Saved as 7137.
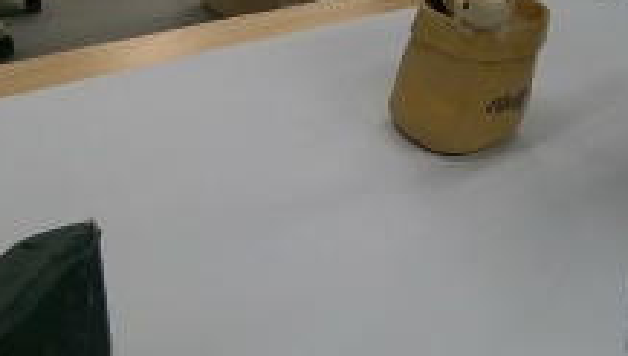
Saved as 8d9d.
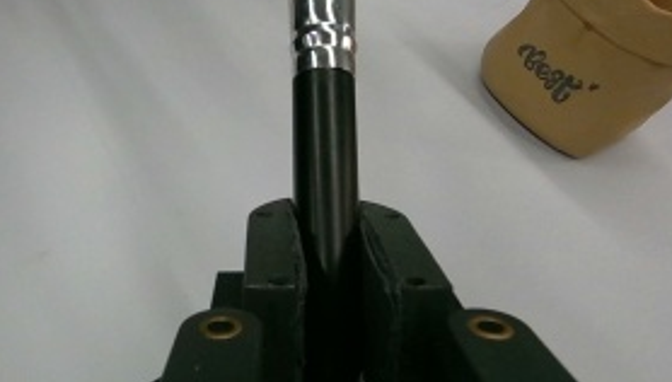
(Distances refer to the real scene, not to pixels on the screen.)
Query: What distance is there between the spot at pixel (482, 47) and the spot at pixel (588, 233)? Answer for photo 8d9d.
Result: approximately 126 mm
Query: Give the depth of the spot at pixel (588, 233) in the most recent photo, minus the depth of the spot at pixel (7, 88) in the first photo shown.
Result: -207 mm
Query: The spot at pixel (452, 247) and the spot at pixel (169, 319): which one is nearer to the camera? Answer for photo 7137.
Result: the spot at pixel (169, 319)
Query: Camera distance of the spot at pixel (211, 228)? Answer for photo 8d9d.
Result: approximately 195 mm
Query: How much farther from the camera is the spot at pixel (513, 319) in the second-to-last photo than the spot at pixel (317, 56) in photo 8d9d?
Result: 184 mm
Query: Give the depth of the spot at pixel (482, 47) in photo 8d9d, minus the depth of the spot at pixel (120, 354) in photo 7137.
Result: 72 mm
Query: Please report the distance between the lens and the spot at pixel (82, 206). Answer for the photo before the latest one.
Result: approximately 313 mm
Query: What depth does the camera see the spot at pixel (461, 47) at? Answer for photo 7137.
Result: approximately 340 mm
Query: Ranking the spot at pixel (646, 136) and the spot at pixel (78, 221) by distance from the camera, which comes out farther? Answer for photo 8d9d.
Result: the spot at pixel (646, 136)
